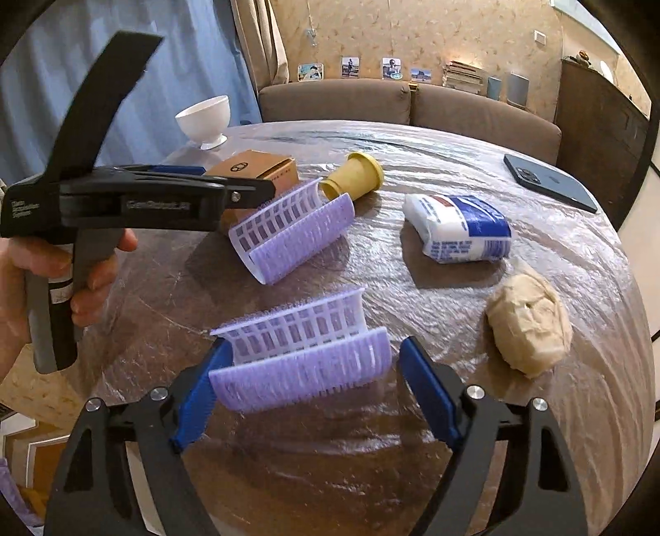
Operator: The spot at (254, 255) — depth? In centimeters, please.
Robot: 13.6 cm
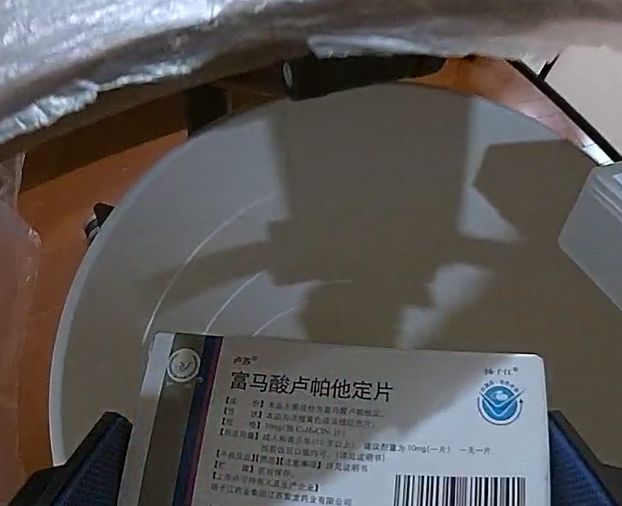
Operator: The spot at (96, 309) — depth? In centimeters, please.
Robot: 19.4 cm
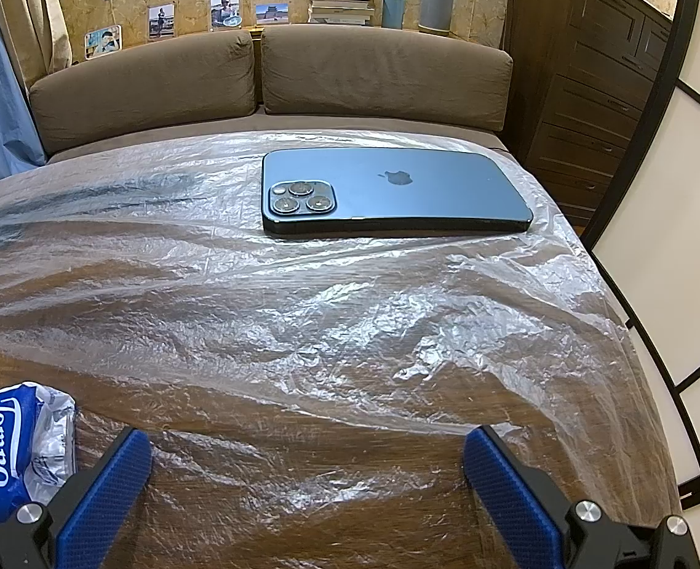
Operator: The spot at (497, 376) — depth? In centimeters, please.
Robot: 13.0 cm
